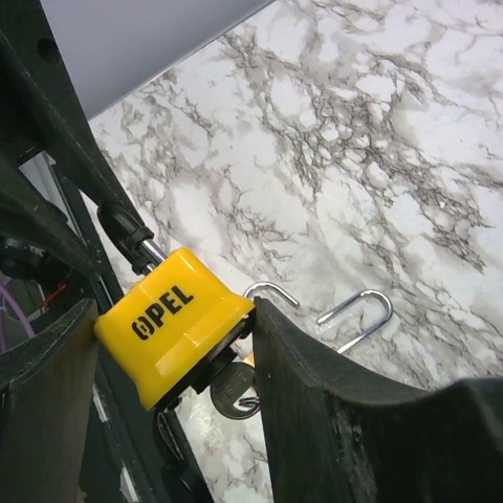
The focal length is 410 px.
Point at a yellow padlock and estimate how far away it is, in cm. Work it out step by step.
Pixel: (178, 314)
Endpoints: (124, 369), (220, 283)
Size in pixels = √((220 − 124)² + (369 − 283)²) = 129 px
True size ≈ 4.1 cm
Distance from the camera = focal length × true size / size in pixels = 410 × 4.1 / 129 = 13.0 cm
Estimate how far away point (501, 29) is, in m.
0.551
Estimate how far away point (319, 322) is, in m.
0.474
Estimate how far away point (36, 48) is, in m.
0.150
